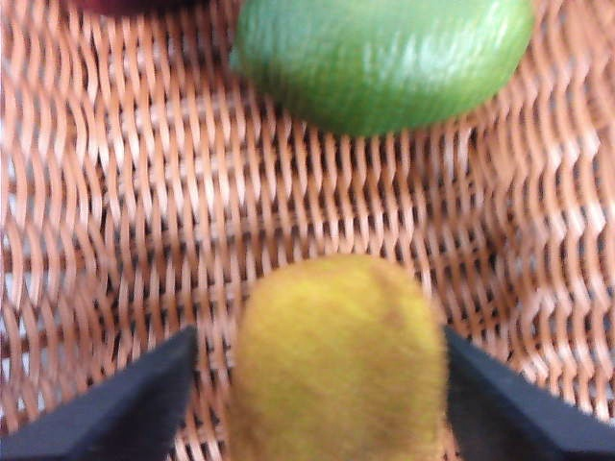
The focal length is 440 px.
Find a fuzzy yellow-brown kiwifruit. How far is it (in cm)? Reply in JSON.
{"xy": [337, 355], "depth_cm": 9.4}
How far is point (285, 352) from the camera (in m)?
0.094
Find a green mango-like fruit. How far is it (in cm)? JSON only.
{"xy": [384, 59], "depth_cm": 10.7}
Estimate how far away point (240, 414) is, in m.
0.099
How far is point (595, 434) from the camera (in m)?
0.070
